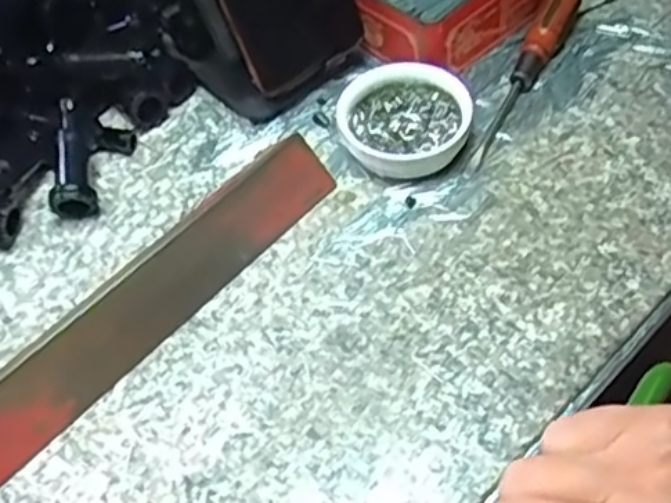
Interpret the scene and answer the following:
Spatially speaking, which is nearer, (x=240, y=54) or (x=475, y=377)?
(x=475, y=377)

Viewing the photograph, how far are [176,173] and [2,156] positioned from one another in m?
0.092

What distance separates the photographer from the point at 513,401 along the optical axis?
367 mm

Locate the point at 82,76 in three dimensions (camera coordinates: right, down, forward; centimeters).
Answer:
(-14.6, -10.1, 50.0)

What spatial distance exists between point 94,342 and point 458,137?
215mm

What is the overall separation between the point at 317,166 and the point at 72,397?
17.3 cm

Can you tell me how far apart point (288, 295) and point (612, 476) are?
22.6 cm

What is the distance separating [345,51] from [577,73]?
143 millimetres

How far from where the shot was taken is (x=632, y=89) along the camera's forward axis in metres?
0.482

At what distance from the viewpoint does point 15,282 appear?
44.6 centimetres

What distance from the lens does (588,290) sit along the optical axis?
39.9 cm

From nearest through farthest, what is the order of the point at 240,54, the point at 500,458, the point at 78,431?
the point at 500,458, the point at 78,431, the point at 240,54

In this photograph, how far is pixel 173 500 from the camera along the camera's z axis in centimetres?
36.1

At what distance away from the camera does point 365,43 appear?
51.6cm

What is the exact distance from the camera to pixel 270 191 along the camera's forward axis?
1.461ft

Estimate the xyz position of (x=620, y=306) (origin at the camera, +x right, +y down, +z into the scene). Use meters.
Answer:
(0.141, 0.027, 0.391)

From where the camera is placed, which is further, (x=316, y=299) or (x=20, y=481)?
(x=316, y=299)

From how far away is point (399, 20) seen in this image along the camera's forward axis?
47.5 cm

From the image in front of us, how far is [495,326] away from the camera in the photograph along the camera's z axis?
0.393 m

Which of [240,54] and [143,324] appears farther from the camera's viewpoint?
[240,54]

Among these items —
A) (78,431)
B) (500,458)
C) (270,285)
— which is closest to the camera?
(500,458)

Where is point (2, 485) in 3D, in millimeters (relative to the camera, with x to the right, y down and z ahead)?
(-147, 105, 376)

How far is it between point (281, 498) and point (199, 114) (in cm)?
25.2
